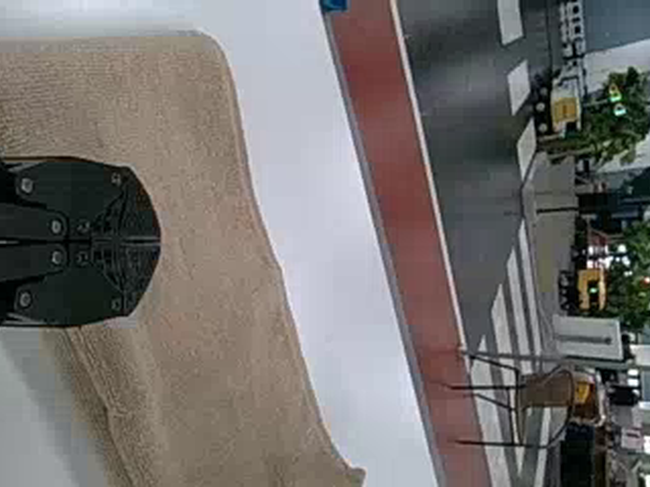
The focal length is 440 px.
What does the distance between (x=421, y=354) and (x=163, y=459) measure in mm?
2751

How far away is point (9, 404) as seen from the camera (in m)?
0.21

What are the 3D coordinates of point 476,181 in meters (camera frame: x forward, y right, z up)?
(4.299, 1.453, 0.599)

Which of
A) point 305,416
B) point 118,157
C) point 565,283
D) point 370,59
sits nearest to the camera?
point 118,157

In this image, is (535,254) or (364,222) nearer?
(364,222)

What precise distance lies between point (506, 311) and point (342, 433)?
5.10 meters

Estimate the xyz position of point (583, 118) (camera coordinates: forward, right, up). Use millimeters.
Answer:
(8275, 4782, 2316)

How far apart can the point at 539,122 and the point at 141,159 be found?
9.17 metres

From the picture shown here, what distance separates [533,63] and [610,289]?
5.14m

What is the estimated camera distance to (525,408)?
3.24m

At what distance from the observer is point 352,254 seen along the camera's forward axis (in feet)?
1.62

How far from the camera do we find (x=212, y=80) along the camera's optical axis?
313 mm

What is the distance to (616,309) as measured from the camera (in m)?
9.40

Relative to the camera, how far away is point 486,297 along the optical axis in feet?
14.39

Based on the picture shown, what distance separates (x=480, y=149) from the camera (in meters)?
4.53

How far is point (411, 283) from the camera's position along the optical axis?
2.77 m

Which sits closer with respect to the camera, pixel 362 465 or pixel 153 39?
pixel 153 39

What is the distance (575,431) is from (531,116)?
19.063ft

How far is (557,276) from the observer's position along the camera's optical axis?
28.685ft

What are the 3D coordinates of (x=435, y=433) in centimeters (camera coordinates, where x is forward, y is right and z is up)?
(298.1, 74.0, -127.7)

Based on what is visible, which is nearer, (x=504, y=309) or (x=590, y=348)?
(x=504, y=309)

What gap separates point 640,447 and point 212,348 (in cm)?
1124.1

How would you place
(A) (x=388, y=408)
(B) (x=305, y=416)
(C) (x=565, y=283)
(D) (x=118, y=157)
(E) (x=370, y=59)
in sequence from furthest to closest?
(C) (x=565, y=283) → (E) (x=370, y=59) → (A) (x=388, y=408) → (B) (x=305, y=416) → (D) (x=118, y=157)
